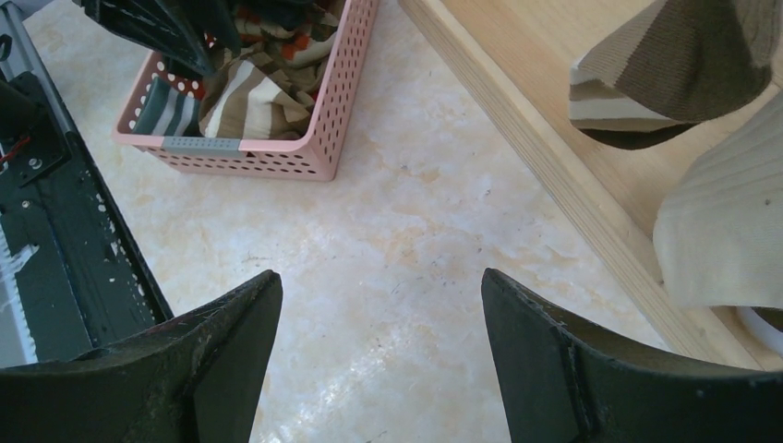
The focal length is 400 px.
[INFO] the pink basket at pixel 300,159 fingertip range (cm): 24.0
